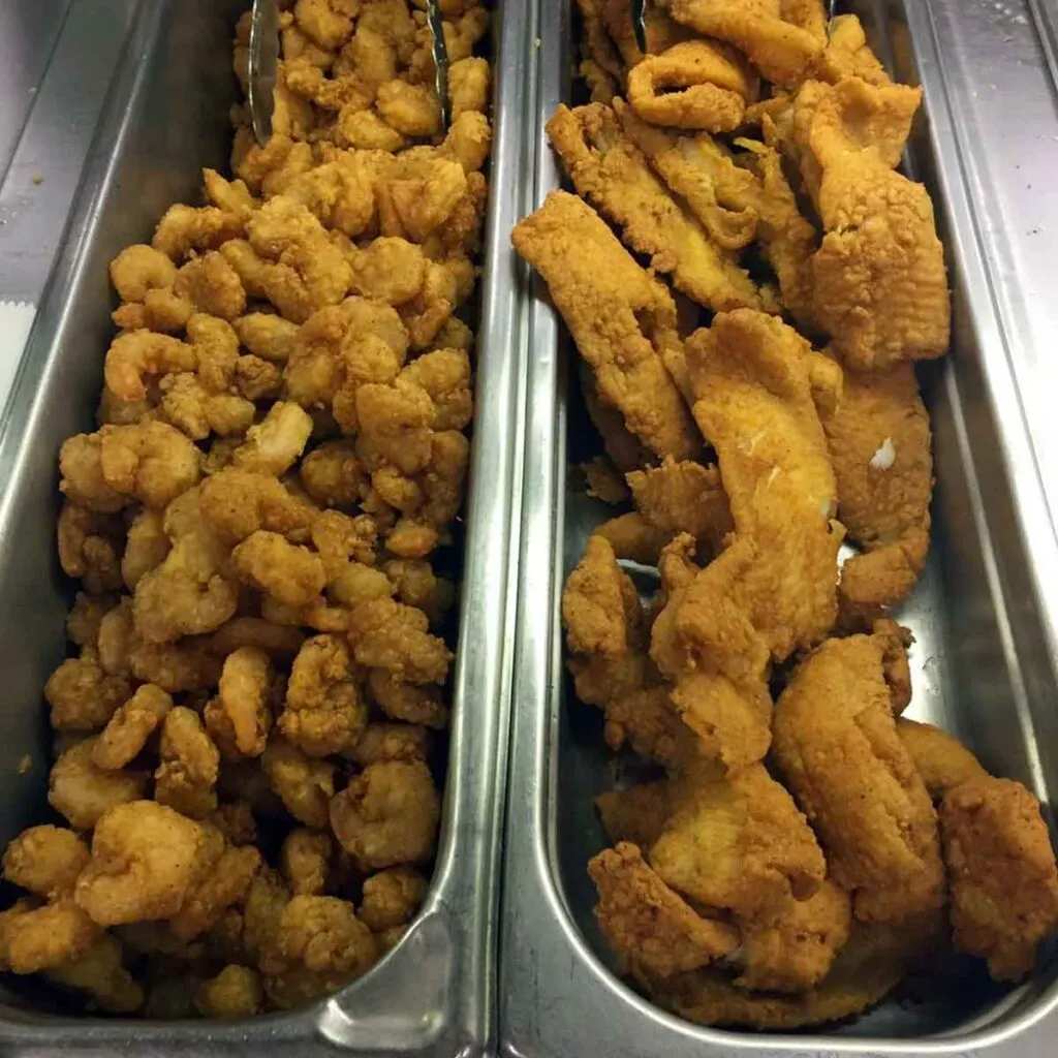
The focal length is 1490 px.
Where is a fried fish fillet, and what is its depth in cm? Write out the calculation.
Pixel: (773, 469)
Opposite edges: (744, 310), (804, 647)
Size in the image = √((804 - 744)² + (647 - 310)²) = 342 px
Actual size ≈ 12.5 cm
Depth = focal length · actual size / size in the image = 1490 · 12.5 / 342 = 54.5 cm
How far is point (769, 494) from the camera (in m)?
0.533
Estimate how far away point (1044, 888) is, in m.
0.467
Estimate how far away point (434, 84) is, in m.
0.671
